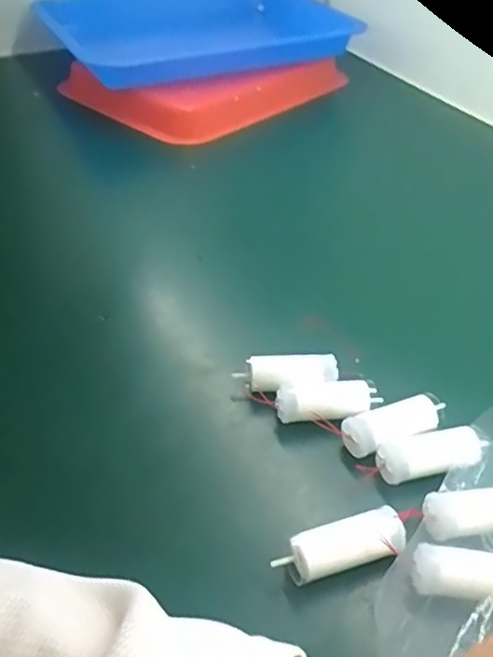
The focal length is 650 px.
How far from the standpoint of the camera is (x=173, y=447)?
343 mm

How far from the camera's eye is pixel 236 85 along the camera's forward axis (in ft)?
2.323

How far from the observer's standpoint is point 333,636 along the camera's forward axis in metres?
0.284

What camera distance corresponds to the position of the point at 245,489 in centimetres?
31.5

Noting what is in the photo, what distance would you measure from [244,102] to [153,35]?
0.633 feet

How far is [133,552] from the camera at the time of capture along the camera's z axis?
0.293 meters

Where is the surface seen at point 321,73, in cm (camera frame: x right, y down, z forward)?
(8.6, -29.5, 76.6)

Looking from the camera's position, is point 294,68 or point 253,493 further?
point 294,68

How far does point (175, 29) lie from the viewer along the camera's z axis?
834mm

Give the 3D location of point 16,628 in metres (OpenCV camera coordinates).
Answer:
(-0.072, 0.094, 0.198)

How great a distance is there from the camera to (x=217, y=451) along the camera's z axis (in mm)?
332

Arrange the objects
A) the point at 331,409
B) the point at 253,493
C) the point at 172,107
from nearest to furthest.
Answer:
1. the point at 253,493
2. the point at 331,409
3. the point at 172,107

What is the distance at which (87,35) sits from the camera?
2.466ft

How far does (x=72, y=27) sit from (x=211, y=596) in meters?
0.689

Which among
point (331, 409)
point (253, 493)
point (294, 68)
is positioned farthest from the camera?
point (294, 68)

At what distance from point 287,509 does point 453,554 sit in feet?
0.258

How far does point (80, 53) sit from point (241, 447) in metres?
0.532

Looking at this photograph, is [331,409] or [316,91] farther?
[316,91]

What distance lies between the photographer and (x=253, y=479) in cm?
32.2

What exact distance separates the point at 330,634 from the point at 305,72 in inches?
25.23

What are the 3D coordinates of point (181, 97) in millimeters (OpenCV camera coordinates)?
(-67, -236, 672)

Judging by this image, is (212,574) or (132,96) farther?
(132,96)

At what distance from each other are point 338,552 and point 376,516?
0.025 metres
